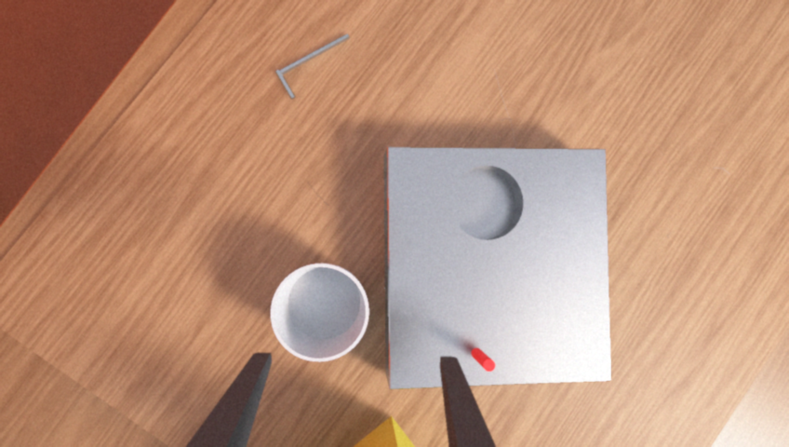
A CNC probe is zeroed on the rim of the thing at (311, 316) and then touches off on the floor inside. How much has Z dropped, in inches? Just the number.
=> 1.2
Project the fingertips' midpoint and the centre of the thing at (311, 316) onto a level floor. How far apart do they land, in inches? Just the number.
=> 0.7
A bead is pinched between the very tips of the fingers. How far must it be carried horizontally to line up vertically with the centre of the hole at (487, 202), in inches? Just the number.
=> 3.6
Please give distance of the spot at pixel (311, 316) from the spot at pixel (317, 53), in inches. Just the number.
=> 5.8
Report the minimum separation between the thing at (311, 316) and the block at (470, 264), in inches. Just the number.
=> 0.4
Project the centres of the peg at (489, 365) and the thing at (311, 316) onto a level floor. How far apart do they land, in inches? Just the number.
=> 3.3
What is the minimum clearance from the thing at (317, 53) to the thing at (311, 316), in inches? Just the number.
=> 3.7
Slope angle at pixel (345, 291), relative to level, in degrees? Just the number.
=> 0
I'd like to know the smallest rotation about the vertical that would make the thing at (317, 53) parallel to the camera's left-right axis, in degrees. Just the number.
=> 31
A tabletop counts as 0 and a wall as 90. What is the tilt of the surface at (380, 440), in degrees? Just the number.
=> 90
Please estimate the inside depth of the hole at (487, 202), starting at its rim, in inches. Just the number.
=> 0.5
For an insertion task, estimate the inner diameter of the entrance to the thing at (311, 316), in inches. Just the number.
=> 1.7
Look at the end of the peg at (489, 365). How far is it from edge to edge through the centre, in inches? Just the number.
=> 0.2
